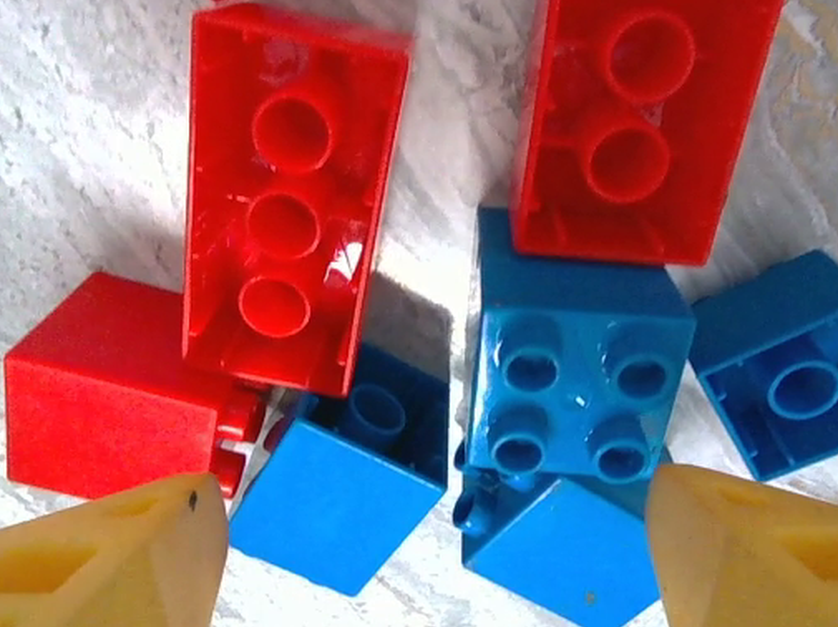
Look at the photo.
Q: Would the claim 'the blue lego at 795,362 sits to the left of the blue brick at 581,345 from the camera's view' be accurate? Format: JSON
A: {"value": "no"}
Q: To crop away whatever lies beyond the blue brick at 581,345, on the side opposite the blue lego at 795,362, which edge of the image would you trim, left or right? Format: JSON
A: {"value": "left"}
